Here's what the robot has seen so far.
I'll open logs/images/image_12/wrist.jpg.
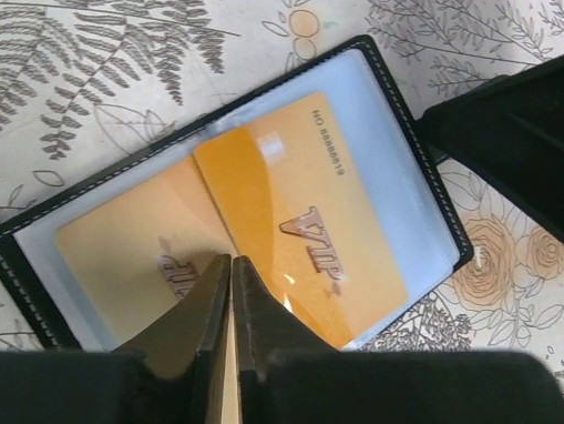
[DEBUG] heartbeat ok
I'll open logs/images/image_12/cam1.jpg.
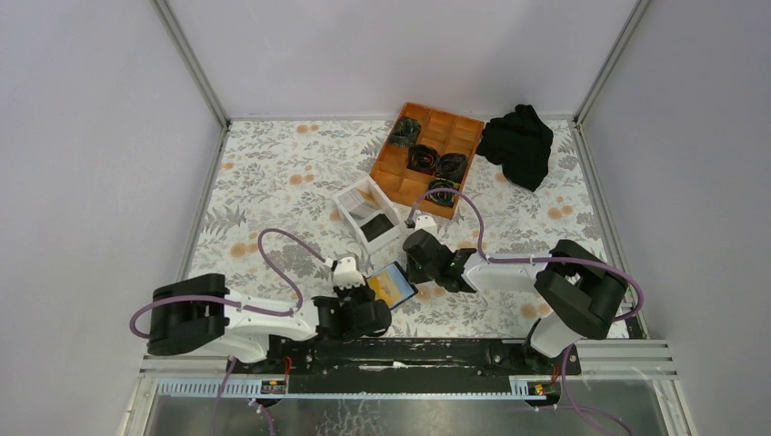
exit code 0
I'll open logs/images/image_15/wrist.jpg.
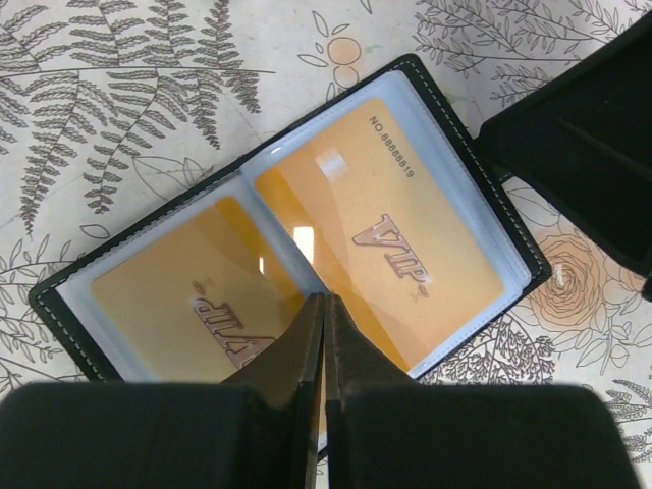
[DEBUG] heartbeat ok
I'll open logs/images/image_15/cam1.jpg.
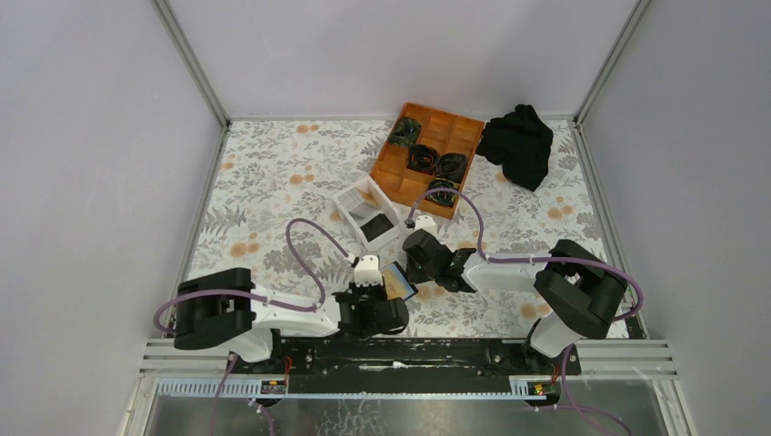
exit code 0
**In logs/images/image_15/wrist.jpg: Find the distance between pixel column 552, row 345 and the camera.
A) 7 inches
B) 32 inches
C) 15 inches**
A) 7 inches

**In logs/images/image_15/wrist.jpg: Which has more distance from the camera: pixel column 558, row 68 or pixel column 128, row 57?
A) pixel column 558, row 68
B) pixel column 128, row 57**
A) pixel column 558, row 68

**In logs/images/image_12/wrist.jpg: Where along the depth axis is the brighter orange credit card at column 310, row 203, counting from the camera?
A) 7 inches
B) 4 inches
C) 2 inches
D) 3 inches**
A) 7 inches

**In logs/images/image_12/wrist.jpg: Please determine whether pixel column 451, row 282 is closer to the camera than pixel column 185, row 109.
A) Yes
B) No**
B) No

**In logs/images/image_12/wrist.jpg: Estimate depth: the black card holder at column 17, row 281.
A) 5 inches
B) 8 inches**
A) 5 inches

